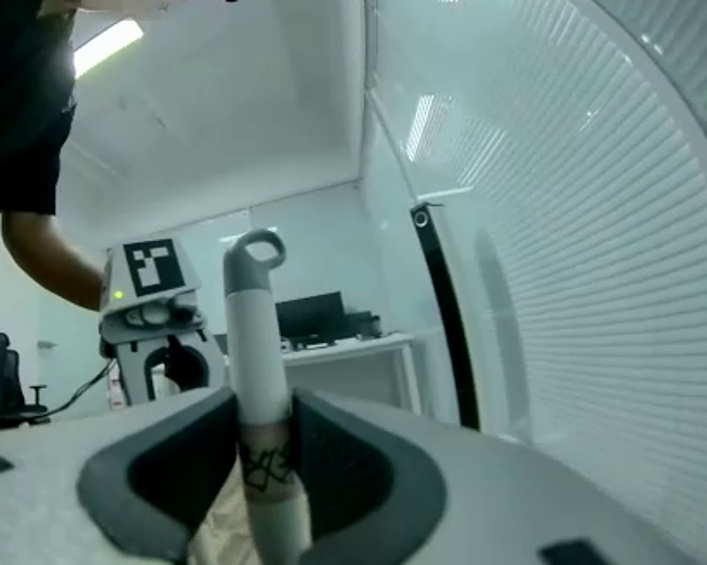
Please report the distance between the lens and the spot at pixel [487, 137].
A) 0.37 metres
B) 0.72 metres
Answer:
B
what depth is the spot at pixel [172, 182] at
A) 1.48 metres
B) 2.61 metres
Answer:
B
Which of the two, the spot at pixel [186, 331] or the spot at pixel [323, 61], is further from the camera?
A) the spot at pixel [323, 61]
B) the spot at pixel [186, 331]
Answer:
A
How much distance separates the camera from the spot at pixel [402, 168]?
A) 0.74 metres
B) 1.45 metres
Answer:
B
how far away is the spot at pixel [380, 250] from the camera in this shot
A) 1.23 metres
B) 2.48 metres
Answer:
B
